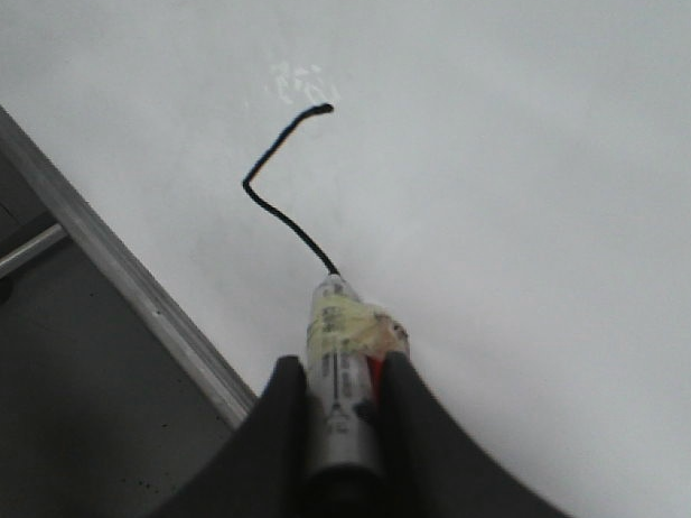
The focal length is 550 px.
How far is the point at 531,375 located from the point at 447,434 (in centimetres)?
10.6

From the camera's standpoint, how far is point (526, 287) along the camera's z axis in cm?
17.6

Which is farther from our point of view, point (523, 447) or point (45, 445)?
point (45, 445)

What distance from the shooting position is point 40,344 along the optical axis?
115.4cm

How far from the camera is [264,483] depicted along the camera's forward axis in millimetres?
70

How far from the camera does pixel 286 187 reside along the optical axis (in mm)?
218

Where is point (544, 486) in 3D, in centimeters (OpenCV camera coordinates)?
(6.4, 7.3, 17.9)

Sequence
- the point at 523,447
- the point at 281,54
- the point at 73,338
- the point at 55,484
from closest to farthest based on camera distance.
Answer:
the point at 523,447 < the point at 281,54 < the point at 55,484 < the point at 73,338

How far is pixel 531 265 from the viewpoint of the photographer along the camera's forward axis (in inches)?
6.86

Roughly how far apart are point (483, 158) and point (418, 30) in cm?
4.9

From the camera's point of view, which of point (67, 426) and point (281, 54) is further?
point (67, 426)

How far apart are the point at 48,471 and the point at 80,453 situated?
59mm

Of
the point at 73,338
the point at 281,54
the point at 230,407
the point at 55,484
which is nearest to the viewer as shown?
the point at 281,54

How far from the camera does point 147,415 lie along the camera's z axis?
109.9 cm

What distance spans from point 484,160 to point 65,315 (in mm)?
1206

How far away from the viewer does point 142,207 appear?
0.26m

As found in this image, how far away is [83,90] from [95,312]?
3.375 feet

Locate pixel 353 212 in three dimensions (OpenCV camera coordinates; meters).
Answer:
(0.003, -0.017, 0.204)

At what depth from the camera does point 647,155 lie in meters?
0.15

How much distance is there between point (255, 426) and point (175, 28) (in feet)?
0.68

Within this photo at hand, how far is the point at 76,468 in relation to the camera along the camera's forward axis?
104.4 centimetres

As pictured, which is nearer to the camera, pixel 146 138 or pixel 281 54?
pixel 281 54

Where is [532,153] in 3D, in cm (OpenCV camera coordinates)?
(5.8, -3.3, 17.1)
